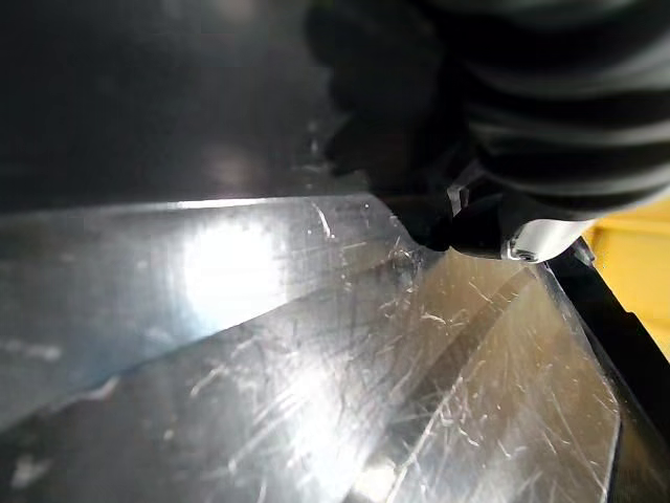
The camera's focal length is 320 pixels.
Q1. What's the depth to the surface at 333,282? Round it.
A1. 0.07 meters

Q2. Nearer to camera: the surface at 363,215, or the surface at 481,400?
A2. The surface at 363,215

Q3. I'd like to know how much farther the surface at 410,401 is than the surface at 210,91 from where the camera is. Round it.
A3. 0.04 meters

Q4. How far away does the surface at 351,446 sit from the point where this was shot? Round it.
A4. 0.06 meters

